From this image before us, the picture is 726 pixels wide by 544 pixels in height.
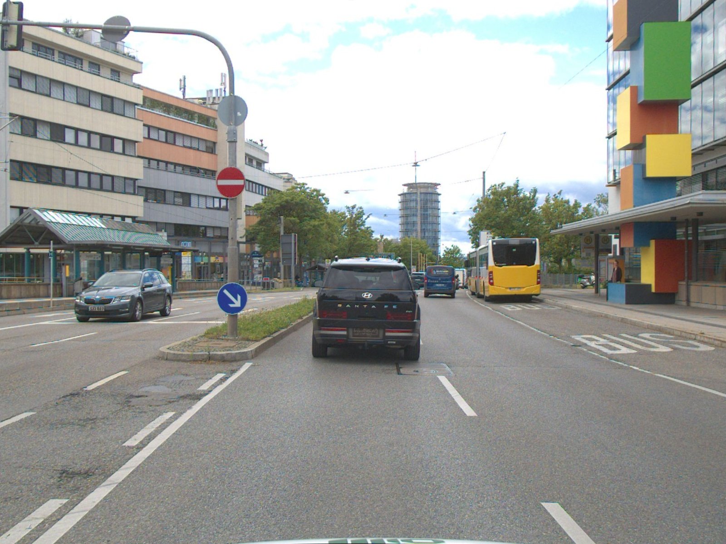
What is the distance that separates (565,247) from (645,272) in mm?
34569

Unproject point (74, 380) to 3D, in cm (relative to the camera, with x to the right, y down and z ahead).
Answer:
(-402, 144, 1015)

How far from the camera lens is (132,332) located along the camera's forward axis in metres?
17.6

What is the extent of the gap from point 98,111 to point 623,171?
5598 cm

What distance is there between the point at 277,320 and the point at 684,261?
1911 cm

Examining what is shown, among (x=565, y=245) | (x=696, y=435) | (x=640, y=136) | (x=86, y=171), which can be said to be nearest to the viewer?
(x=696, y=435)

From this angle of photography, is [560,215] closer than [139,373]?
No

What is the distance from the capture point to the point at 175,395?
8887mm

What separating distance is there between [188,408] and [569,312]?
70.4 feet

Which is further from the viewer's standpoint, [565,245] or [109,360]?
[565,245]

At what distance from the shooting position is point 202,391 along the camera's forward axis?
9.29 meters

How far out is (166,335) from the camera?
1655 cm

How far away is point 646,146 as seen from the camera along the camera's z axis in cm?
2939

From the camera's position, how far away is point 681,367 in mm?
12313

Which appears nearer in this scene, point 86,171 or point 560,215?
point 560,215

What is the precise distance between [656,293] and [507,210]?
25904 millimetres

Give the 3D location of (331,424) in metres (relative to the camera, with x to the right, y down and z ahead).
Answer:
(-0.32, 1.47, 7.43)

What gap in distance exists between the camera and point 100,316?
66.3 feet

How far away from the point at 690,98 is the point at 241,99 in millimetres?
21452

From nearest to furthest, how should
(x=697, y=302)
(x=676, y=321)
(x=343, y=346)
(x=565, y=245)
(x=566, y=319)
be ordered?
(x=343, y=346), (x=676, y=321), (x=566, y=319), (x=697, y=302), (x=565, y=245)

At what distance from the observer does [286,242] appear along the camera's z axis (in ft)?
246

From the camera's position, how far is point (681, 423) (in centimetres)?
773

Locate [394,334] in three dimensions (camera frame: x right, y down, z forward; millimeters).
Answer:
(501, 941, 11628)
